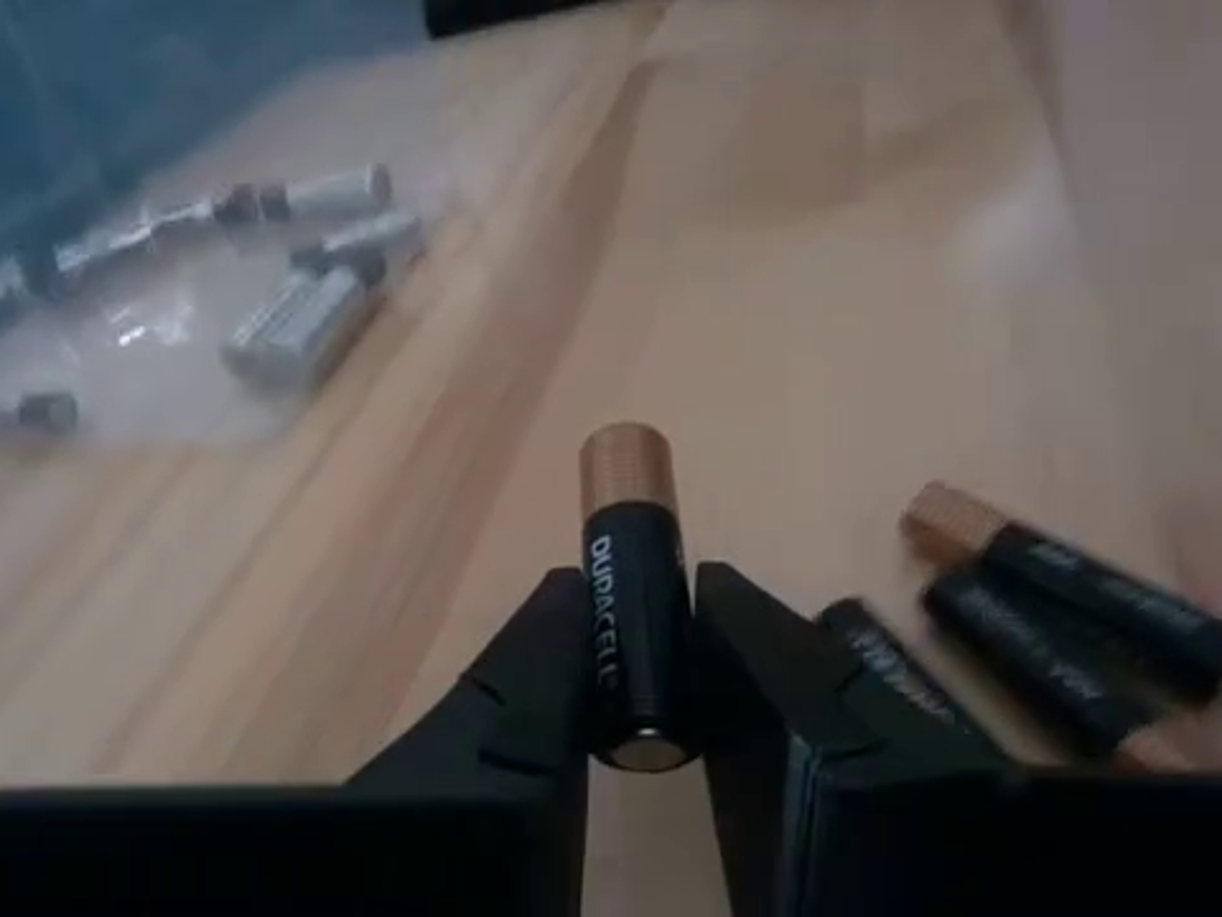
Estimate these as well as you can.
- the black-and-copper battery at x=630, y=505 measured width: 1.1 cm
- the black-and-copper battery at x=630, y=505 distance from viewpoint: 10.8 cm
